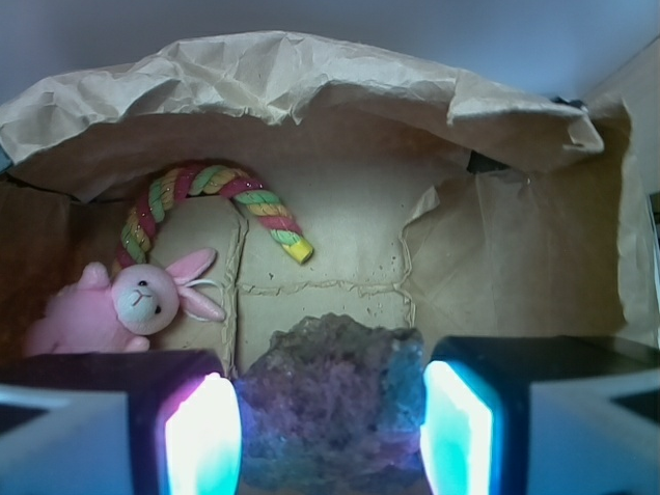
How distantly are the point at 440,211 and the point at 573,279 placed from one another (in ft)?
0.248

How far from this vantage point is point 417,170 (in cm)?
21.0

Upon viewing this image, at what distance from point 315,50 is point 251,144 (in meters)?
0.091

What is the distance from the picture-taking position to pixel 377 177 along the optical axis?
0.211 metres

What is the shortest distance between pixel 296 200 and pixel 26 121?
13.7 centimetres

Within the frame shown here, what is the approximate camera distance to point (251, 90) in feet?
0.364

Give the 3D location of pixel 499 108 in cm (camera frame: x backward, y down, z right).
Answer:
(-9.1, -3.7, 4.5)

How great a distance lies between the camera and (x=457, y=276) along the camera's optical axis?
0.671 feet

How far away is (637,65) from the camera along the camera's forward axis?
0.555 ft

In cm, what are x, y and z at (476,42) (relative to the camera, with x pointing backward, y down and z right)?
(-17.1, -10.5, 7.5)

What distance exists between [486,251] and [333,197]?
0.315 ft

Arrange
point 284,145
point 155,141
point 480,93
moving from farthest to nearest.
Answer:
point 284,145 > point 155,141 > point 480,93

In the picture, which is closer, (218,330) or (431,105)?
(431,105)

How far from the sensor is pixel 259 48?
11.2cm

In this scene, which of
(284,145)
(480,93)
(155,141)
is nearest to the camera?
(480,93)

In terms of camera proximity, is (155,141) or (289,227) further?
(289,227)

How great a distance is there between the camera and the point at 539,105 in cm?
8.8

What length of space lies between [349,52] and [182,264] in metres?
0.147

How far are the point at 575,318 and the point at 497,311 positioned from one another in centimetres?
4.7

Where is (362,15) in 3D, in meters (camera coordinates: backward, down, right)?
(-0.154, -0.107, 0.015)

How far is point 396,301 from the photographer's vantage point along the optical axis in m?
0.204

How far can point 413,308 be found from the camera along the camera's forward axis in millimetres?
203

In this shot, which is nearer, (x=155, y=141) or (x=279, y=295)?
(x=155, y=141)
